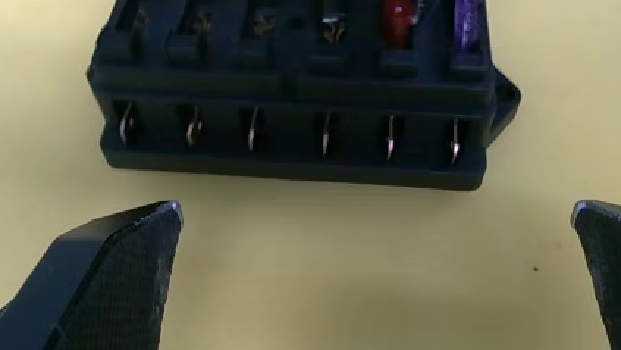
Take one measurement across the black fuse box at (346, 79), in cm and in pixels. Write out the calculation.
Actual span ≈ 9.8 cm
Edge pixels: (92, 63), (516, 90)
Span in pixels = sqrt((516 - 92)^2 + (90 - 63)^2) = 425 px
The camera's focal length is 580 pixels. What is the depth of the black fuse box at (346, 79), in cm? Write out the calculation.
Distance = focal length * actual span / span in pixels = 580 * 9.8 / 425 = 13.4 cm
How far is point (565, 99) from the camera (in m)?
0.145
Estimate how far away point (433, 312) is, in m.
0.122
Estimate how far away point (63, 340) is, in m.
0.061
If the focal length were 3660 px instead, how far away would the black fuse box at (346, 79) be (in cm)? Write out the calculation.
Distance = focal length * actual span / span in pixels = 3660 * 9.8 / 425 = 84.4 cm
